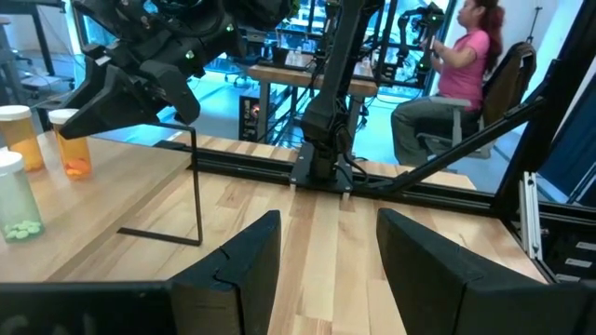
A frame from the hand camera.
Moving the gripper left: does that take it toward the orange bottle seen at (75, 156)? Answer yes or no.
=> yes
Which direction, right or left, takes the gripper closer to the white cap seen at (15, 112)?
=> left
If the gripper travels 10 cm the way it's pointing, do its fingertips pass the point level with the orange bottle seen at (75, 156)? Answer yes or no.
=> no
